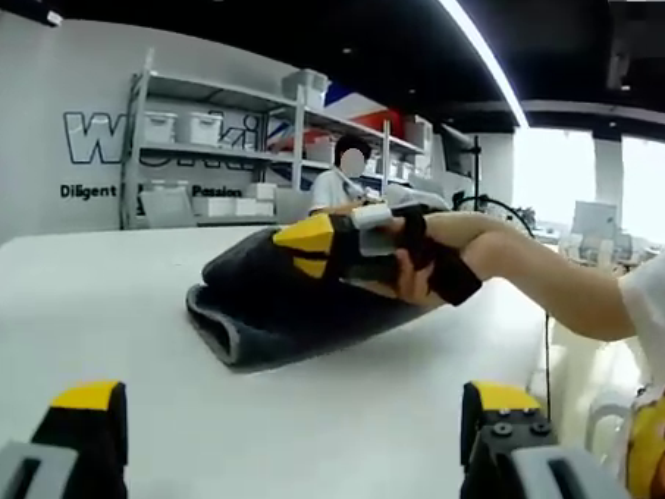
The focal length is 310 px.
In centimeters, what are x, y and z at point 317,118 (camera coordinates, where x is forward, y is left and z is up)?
(320.5, 14.7, 145.3)

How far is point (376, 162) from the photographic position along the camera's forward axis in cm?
422.3

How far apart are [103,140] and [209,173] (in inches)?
40.70

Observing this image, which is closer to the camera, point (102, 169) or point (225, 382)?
point (225, 382)

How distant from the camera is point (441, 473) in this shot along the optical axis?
0.135 m

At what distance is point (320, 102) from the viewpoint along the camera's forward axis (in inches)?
122.59

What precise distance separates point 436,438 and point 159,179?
2.649 meters

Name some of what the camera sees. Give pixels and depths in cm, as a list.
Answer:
- dark grey towel (273, 310): 28.7 cm
- white table (141, 405): 16.4 cm

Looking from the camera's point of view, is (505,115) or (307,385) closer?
(307,385)

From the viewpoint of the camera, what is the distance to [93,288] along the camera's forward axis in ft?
1.206

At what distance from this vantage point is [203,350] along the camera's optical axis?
0.858 ft

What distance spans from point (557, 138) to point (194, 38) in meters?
5.916

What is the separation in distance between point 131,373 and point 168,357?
1.67 inches

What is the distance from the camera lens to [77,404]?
6.5 cm

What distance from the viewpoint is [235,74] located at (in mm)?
2764

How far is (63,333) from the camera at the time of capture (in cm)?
22.3

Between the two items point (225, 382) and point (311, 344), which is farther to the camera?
point (311, 344)

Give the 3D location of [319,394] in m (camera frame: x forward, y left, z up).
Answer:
(0.217, 0.009, -0.110)
